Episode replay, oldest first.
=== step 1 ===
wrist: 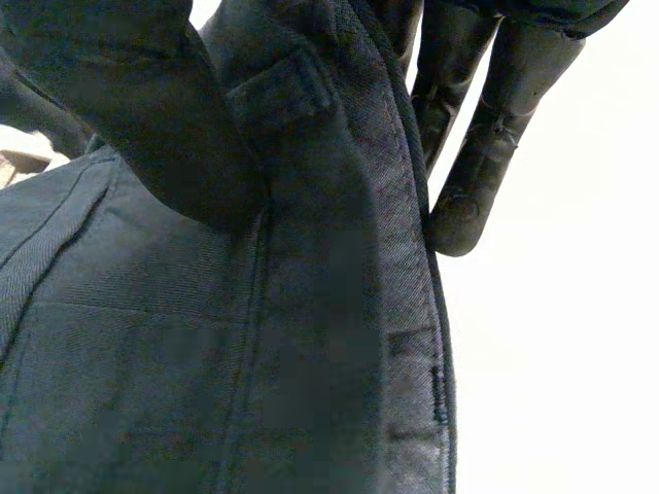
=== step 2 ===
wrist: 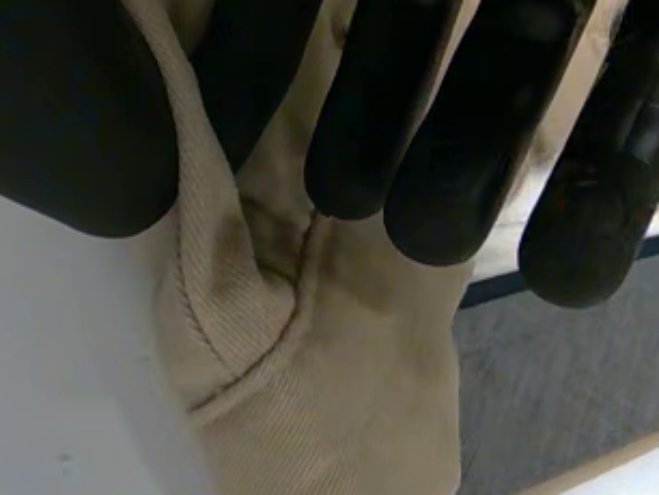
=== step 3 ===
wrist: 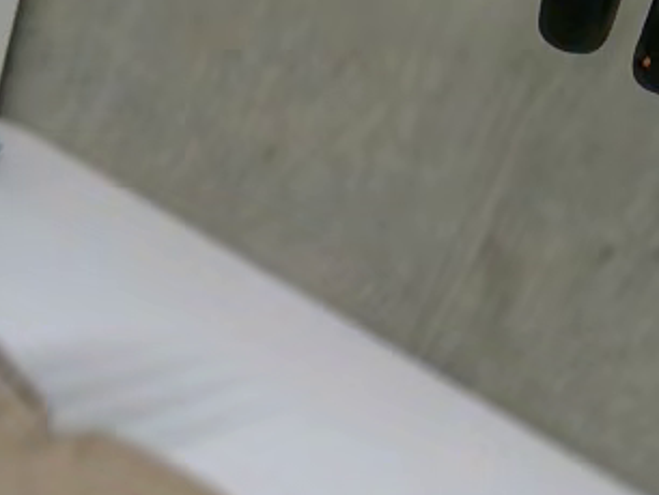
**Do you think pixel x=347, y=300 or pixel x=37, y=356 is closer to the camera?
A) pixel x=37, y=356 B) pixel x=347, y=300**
A)

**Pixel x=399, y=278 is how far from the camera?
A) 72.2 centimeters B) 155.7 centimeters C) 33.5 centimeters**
A)

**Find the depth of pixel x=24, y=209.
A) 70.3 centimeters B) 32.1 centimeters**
A)

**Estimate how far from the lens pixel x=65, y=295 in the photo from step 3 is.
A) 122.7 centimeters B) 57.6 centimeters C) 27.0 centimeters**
B)

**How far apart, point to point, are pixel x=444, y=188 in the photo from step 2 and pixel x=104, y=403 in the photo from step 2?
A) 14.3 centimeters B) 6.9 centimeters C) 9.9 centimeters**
B)

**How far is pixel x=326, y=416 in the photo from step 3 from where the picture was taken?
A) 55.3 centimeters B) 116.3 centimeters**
A)

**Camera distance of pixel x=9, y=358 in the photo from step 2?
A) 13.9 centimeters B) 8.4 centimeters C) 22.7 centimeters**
A)

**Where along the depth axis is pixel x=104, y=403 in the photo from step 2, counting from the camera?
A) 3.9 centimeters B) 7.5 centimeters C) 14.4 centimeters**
C)

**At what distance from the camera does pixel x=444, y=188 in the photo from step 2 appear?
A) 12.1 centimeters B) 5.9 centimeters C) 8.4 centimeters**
A)

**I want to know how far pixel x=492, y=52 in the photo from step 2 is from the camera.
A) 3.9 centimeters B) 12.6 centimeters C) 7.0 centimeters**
B)

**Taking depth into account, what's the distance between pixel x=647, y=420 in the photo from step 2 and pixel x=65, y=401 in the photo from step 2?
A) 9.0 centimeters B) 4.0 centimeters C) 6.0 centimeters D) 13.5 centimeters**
D)

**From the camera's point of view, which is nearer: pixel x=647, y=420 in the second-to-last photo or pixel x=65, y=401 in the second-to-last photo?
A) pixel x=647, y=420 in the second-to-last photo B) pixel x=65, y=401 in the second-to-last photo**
B)

